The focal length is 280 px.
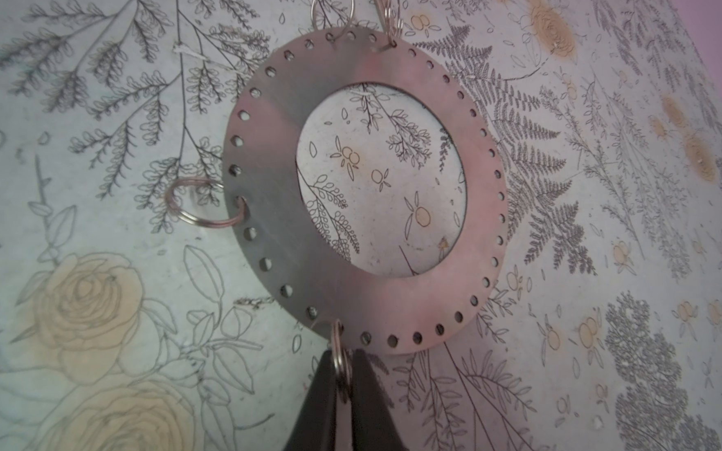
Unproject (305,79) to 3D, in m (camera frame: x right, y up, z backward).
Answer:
(-0.025, 0.062, -0.119)

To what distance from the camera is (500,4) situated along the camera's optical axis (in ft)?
0.62

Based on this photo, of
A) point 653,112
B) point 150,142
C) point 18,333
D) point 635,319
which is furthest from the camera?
point 653,112

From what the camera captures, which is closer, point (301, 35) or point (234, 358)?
point (234, 358)

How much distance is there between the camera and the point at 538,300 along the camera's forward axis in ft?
0.48

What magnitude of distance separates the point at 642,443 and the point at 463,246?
0.13 m

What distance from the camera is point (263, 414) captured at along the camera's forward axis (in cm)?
9.0

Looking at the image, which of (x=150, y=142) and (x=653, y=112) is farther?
(x=653, y=112)

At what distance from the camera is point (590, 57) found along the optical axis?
0.22 m

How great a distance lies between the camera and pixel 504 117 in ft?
0.54

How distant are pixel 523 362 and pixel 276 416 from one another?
4.40 inches

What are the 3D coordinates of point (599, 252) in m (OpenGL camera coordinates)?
(0.141, -0.014, -0.173)

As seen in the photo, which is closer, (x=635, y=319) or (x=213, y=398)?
(x=213, y=398)

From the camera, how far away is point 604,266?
0.565ft

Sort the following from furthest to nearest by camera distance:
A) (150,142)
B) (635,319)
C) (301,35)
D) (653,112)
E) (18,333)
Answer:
(653,112), (635,319), (301,35), (150,142), (18,333)

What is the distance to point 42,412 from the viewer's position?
7.0cm

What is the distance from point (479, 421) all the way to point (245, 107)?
0.506 feet

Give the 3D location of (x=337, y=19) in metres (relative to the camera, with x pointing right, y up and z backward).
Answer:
(-0.012, 0.097, -0.133)

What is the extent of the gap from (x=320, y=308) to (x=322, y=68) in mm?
99

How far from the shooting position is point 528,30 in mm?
194

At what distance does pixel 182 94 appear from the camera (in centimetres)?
9.8

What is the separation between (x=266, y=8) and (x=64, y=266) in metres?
0.12

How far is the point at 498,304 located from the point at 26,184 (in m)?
0.18
